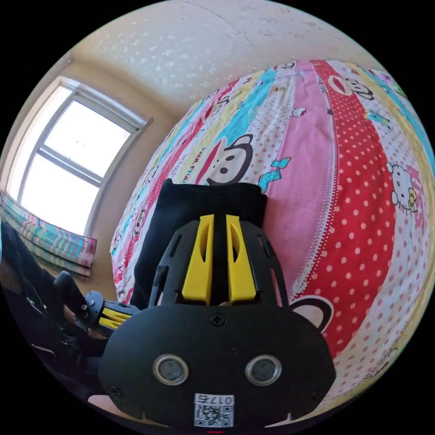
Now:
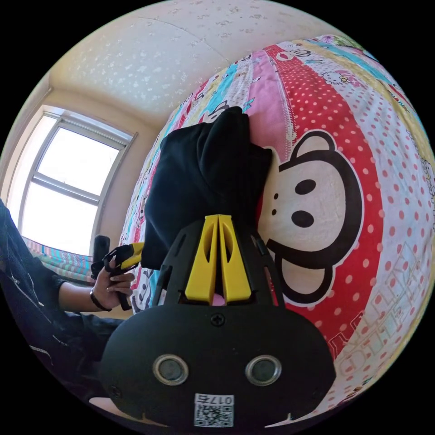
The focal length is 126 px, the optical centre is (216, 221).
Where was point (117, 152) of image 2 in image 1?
[128, 134]
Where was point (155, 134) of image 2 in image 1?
[171, 124]
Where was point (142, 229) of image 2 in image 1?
[137, 247]
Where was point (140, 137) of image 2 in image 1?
[154, 123]
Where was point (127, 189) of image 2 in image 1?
[132, 177]
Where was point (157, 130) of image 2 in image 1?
[173, 119]
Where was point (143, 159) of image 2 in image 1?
[154, 147]
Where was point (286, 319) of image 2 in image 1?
on the gripper
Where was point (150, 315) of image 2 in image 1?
on the gripper
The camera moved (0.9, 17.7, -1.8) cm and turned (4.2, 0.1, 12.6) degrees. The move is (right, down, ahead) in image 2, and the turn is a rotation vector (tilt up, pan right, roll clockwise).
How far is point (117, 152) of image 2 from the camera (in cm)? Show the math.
Match in image 1: (128, 134)
Lens distortion: too large to triangulate
Estimated depth ≈ 119.9 cm
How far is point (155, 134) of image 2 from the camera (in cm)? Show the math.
Match in image 1: (171, 124)
Lens distortion: too large to triangulate
Estimated depth ≈ 132.6 cm
